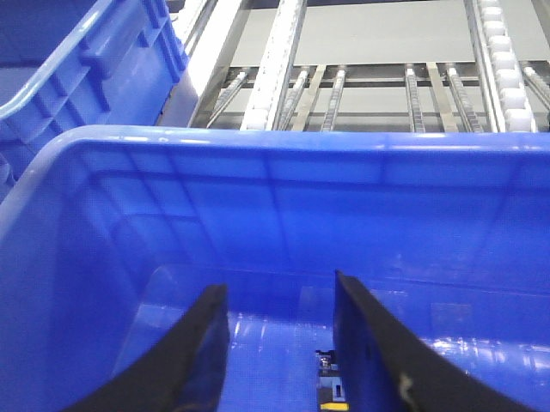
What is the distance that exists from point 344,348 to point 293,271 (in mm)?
245

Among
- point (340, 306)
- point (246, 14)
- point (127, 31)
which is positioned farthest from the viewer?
point (246, 14)

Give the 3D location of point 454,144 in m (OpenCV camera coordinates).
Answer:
(0.092, -0.027, 0.221)

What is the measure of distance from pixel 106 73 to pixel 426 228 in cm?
30.9

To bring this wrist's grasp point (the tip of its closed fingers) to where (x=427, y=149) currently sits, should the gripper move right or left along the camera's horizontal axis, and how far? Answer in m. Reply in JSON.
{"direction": "right", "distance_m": 0.078}

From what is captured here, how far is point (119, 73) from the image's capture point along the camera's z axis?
1.404 feet

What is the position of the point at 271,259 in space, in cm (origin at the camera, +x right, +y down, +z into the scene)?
(-0.5, 5.1, 34.1)

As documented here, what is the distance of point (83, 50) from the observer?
366 mm

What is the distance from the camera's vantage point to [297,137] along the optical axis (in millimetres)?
241

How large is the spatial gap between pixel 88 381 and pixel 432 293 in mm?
262

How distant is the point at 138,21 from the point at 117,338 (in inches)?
12.61

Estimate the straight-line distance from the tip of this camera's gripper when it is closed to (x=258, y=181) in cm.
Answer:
15.5

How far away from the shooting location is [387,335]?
3.30 inches

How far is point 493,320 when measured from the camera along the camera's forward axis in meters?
0.31

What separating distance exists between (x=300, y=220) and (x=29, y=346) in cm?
18.1

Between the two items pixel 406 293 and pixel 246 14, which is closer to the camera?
pixel 406 293

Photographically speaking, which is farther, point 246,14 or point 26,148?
point 246,14

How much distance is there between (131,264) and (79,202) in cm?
8.4

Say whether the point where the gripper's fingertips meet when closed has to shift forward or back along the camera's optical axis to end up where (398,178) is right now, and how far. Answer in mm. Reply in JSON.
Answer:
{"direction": "forward", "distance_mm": 125}

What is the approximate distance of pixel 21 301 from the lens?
0.24m

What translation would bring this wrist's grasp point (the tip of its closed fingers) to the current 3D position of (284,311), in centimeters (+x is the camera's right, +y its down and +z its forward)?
(0.4, 6.0, 22.2)

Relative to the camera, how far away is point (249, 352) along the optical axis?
0.33 m

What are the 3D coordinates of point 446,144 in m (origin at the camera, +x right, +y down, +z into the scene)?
(0.088, -0.028, 0.222)

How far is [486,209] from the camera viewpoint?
0.819 feet

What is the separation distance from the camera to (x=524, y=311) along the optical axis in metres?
0.31

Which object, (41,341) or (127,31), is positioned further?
(127,31)

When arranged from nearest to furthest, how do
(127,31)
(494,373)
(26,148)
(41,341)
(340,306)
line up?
1. (340,306)
2. (41,341)
3. (494,373)
4. (26,148)
5. (127,31)
